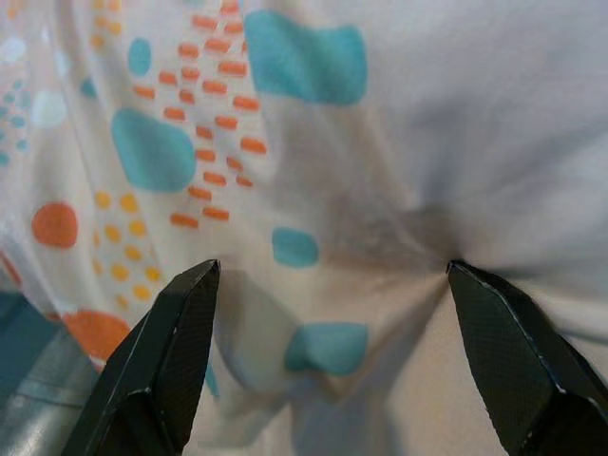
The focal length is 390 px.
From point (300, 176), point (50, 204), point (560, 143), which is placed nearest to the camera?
point (560, 143)

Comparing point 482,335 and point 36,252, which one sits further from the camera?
point 36,252

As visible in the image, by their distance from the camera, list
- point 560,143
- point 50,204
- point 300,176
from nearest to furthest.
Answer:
point 560,143
point 300,176
point 50,204

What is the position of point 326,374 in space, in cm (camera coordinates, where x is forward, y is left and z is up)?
(11.2, -0.6, -4.4)

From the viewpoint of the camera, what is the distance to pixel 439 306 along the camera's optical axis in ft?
0.35

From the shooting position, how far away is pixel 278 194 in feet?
0.32

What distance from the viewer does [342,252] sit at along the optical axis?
0.335ft

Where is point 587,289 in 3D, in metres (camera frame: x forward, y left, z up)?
(0.079, -0.058, -0.014)

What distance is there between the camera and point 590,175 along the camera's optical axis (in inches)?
2.69

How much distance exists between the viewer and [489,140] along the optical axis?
71 mm

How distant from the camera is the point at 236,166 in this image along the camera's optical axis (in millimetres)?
102

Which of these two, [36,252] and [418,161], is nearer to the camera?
[418,161]

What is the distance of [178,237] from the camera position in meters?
0.11

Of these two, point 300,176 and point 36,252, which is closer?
point 300,176

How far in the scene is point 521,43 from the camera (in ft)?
0.20

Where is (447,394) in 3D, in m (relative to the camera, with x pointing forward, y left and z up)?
(0.107, -0.040, -0.048)

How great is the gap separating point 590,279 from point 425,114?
0.158 ft

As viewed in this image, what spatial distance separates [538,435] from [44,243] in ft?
0.54

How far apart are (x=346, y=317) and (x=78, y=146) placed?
0.11 meters

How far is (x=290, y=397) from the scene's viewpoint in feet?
0.38

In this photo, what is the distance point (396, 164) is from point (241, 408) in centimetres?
8.8

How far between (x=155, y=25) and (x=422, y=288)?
0.10 meters

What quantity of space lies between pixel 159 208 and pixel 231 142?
0.03 metres
